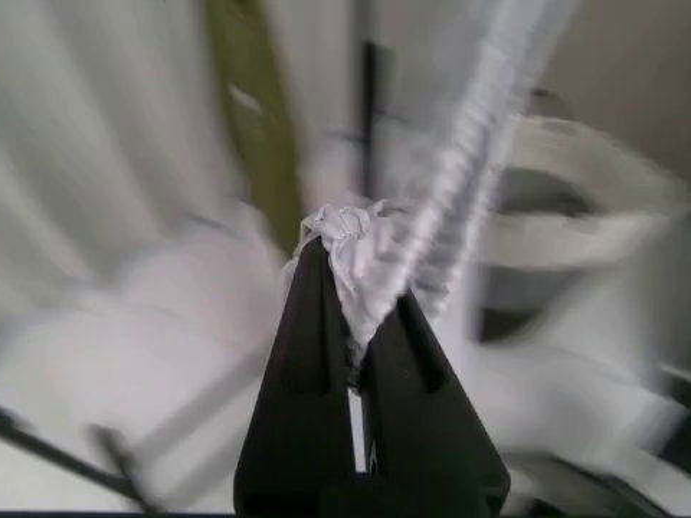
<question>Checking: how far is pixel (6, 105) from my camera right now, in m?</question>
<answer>0.937m</answer>
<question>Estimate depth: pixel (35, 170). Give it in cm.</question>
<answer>104.8cm</answer>
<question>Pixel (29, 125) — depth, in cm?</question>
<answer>99.7cm</answer>
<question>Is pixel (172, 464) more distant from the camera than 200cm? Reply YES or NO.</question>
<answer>NO</answer>
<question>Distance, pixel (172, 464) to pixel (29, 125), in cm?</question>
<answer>84.7cm</answer>
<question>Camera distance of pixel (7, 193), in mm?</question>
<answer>1039mm</answer>
